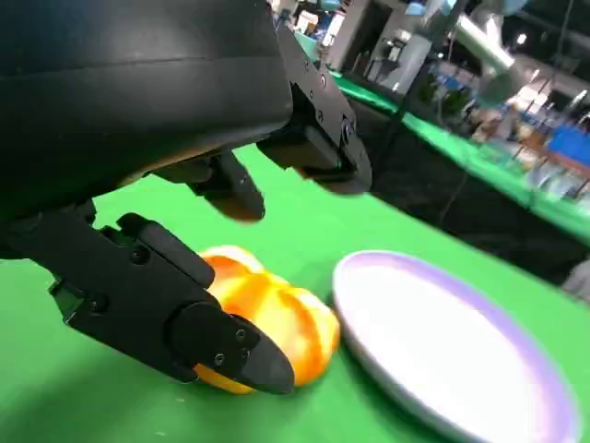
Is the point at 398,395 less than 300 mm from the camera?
Yes

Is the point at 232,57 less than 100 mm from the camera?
Yes

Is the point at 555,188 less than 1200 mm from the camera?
Yes

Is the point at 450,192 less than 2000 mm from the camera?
Yes

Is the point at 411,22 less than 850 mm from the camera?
No

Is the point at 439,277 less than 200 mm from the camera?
No

